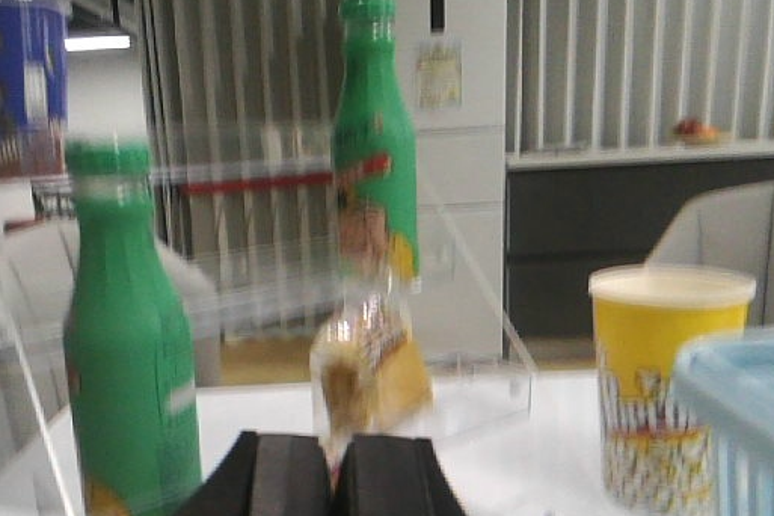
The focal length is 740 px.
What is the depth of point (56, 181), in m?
0.479
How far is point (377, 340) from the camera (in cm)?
48.8
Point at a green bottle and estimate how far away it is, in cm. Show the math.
Location: (129, 349)
Edge pixels: (65, 347), (190, 333)
Size in pixels = √((190 - 65)² + (347 - 333)²) = 126 px
True size ≈ 6.2 cm
Depth = focal length × true size / size in pixels = 740 × 6.2 / 126 = 36.4 cm
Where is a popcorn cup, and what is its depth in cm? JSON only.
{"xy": [652, 308], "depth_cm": 55.0}
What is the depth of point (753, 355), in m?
0.402
